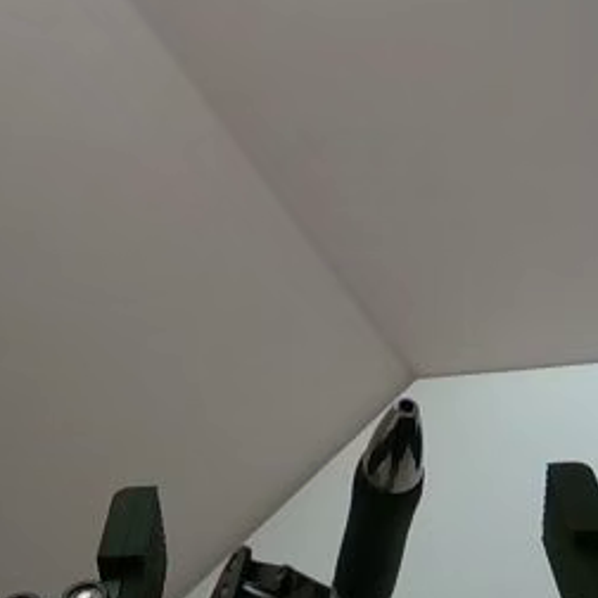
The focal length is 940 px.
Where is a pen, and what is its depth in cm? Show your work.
Location: (376, 546)
Edge pixels: (342, 539), (403, 551)
Apparent size = √((403 - 342)² + (551 - 539)²) = 62 px
Physical size ≈ 1.1 cm
Distance = focal length · physical size / apparent size = 940 · 1.1 / 62 = 16.7 cm
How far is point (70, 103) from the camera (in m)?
0.81
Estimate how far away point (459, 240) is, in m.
0.76
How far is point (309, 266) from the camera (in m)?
0.90
